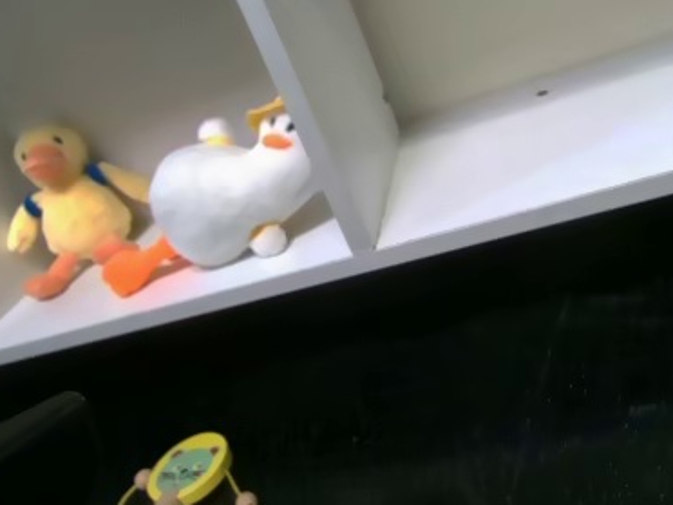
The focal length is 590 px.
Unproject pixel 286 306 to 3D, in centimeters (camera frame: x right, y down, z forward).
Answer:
(-3.9, 4.3, 48.3)

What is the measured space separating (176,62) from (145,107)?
0.156 ft

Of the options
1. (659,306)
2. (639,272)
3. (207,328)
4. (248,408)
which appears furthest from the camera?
(207,328)

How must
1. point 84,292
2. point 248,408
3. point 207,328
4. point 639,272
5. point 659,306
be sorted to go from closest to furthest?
1. point 659,306
2. point 639,272
3. point 248,408
4. point 84,292
5. point 207,328

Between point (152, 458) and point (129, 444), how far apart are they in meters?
0.032

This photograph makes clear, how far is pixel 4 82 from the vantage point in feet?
1.563

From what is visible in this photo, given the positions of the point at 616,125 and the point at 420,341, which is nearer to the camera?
the point at 616,125

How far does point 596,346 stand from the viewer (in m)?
0.314

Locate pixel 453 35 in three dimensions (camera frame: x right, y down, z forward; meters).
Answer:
(0.089, -0.165, 0.439)

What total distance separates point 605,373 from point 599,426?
0.034 m

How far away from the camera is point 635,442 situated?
259mm

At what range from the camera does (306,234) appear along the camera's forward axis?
0.362m

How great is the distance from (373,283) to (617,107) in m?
0.212

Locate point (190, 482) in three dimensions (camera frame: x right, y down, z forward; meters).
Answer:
(-0.081, 0.129, 0.344)

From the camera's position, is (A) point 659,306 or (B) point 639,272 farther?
(B) point 639,272

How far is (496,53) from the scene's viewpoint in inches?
17.38

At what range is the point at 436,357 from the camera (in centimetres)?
36.2

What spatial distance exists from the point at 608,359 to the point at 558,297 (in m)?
0.060

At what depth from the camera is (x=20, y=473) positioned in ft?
0.253

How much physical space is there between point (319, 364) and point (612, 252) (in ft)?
0.675

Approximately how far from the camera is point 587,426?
276mm

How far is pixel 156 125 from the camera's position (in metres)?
0.474

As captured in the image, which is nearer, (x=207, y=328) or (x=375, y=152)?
(x=375, y=152)
